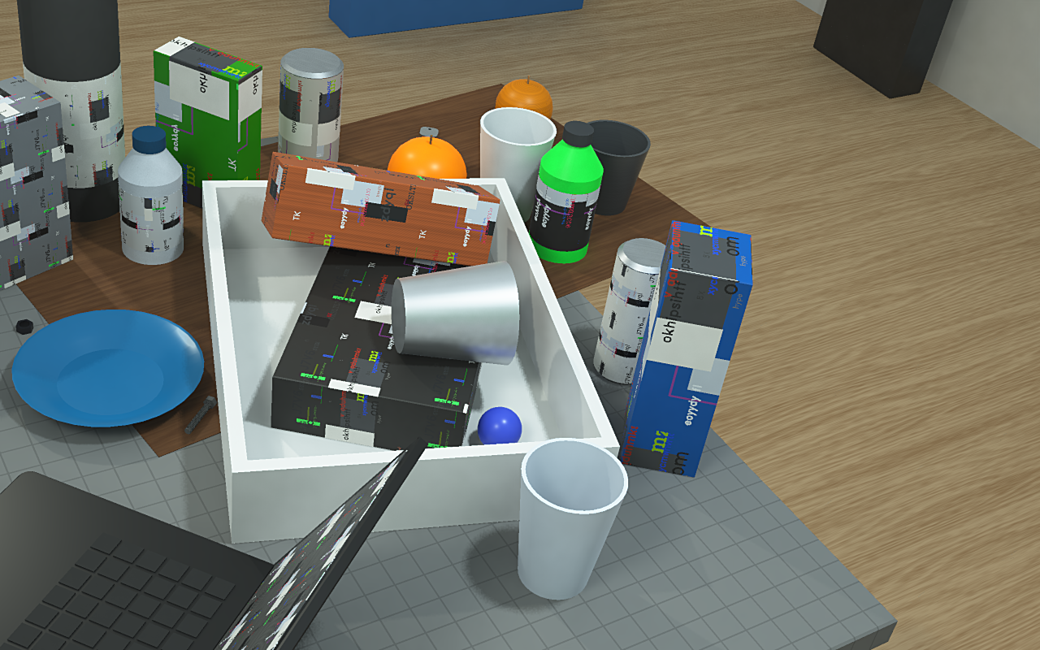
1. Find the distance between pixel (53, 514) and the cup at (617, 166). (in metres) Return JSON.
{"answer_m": 0.69}
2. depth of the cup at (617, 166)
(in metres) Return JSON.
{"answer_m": 1.40}
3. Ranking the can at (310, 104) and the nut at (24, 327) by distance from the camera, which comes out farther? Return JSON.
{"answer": "can"}
